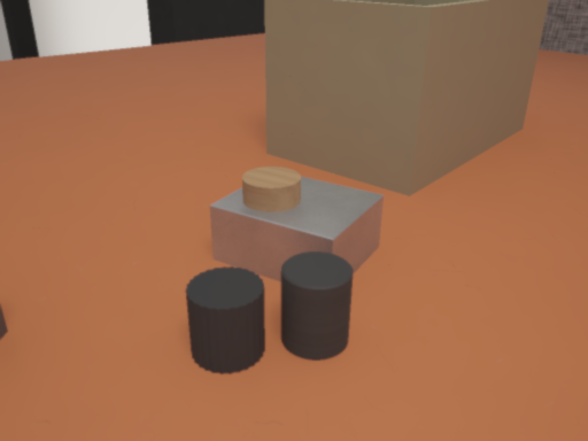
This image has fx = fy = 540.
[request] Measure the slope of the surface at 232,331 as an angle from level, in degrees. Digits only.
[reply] 90
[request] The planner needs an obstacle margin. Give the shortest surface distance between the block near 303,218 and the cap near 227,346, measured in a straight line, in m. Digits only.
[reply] 0.035
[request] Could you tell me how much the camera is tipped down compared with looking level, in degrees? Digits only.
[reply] 26
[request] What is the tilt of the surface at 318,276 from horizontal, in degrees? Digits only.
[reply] 0
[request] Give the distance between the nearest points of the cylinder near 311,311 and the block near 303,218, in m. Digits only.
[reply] 0.015
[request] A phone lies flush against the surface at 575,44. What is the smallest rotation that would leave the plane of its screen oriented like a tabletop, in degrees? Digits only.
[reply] 90
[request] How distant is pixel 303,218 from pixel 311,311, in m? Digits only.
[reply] 0.057
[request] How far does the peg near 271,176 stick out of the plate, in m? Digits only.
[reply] 0.011
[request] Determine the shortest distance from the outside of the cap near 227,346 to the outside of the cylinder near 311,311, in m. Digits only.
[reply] 0.006
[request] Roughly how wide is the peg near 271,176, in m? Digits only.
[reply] 0.026
